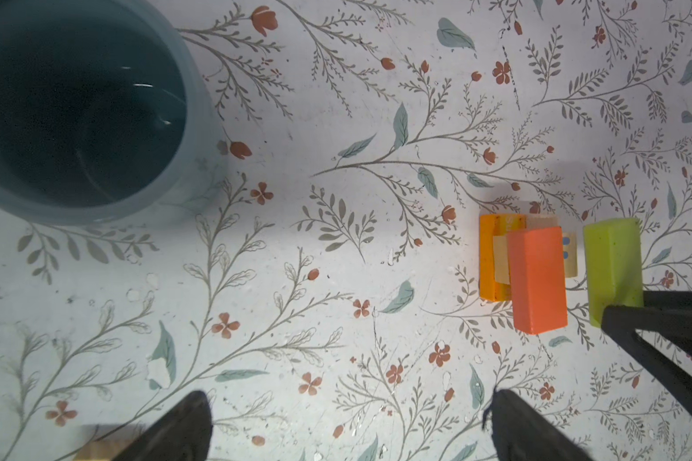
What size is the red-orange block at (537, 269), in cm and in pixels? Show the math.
True span ≈ 6.0 cm
Edge pixels: (534, 229), (542, 332)
Span in pixels = √((542 − 534)² + (332 − 229)²) = 103 px
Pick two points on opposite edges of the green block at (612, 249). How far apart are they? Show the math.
True span ≈ 4.8 cm
Edge pixels: (610, 219), (617, 304)
Span in pixels = √((617 − 610)² + (304 − 219)²) = 85 px
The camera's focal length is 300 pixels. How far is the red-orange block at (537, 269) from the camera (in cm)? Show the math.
Distance = focal length × true span ÷ span in pixels = 300 × 6.0 ÷ 103 = 17.5 cm
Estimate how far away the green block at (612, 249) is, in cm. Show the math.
Distance = focal length × true span ÷ span in pixels = 300 × 4.8 ÷ 85 = 16.9 cm
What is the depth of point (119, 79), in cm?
14.5
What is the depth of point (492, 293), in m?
0.213
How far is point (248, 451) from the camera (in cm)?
18.1
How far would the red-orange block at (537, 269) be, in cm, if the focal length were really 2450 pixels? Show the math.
Distance = focal length × true span ÷ span in pixels = 2450 × 6.0 ÷ 103 = 142.7 cm
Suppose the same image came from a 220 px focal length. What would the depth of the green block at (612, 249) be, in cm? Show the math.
Distance = focal length × true span ÷ span in pixels = 220 × 4.8 ÷ 85 = 12.4 cm
